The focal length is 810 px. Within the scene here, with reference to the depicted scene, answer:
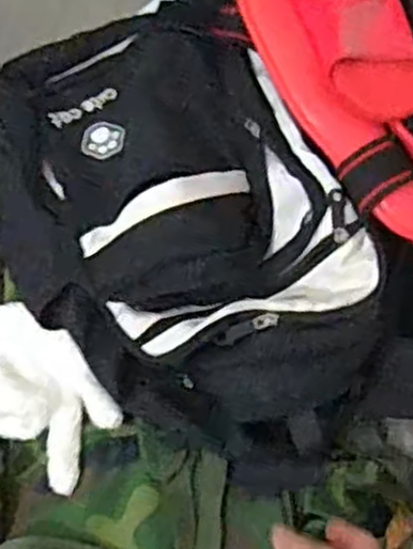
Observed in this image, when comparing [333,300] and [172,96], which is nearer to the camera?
[333,300]

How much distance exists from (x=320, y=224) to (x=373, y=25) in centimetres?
20.2

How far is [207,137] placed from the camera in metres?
0.800

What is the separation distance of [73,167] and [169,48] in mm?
160

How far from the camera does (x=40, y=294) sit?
775 mm

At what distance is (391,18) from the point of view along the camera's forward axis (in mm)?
776

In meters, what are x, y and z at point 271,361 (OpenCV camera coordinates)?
(0.054, 0.072, 0.675)

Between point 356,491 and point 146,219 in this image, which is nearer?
point 146,219

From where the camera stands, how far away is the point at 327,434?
2.384 feet

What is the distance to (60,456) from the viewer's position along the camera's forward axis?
754 millimetres

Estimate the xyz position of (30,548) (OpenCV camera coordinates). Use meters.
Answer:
(-0.155, 0.242, 0.721)

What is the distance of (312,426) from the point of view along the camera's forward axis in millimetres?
695

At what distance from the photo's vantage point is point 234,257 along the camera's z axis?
74.6cm

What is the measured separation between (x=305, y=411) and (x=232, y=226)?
0.178 m

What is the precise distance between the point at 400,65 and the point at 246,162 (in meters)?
0.173

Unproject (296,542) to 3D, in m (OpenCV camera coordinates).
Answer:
(0.064, 0.189, 0.582)

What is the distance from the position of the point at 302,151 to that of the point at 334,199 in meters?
0.054

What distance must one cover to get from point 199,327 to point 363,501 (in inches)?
11.20

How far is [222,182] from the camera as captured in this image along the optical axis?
73.6 cm

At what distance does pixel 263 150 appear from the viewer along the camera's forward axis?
0.782m

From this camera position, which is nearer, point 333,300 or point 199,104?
point 333,300
